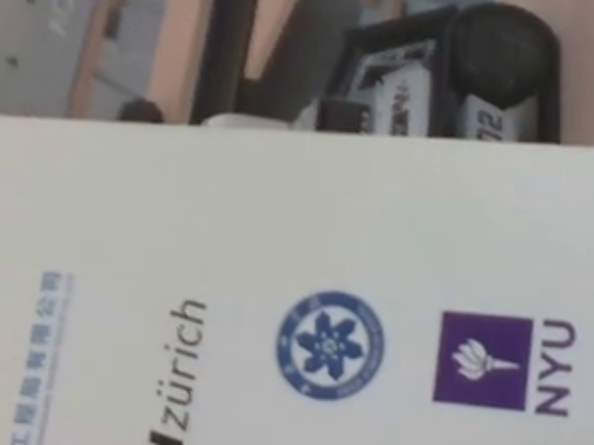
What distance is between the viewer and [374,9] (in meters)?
0.208

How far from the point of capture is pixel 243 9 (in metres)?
0.216

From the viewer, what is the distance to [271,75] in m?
0.210

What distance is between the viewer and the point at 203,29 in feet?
0.720

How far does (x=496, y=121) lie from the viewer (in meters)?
0.197

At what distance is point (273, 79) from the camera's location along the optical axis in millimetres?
210

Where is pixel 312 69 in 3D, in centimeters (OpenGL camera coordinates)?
(0.3, 2.6, -20.8)

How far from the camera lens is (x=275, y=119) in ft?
0.684

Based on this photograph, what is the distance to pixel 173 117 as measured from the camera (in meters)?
0.220

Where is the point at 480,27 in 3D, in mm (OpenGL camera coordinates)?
(30, 32, -199)

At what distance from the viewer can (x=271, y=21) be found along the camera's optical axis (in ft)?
0.699
